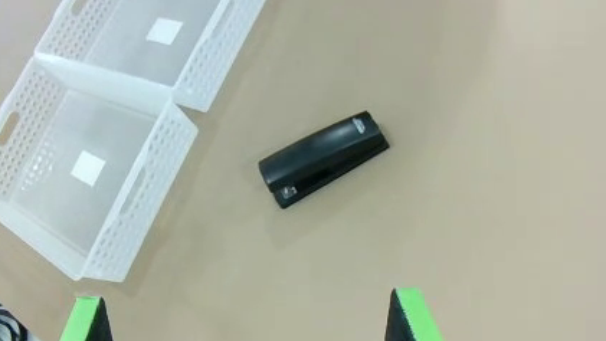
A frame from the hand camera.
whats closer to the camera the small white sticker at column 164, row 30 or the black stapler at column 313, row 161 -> black stapler
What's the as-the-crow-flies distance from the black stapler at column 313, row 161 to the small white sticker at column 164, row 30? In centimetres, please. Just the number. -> 32.8
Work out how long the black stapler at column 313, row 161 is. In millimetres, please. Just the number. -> 112
